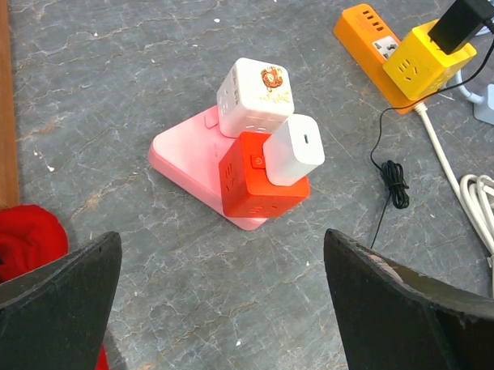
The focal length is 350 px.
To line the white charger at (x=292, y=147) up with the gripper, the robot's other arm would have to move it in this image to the left.
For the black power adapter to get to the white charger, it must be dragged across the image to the left.
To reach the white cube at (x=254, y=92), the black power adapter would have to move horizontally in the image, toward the left.
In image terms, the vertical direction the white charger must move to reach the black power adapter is up.
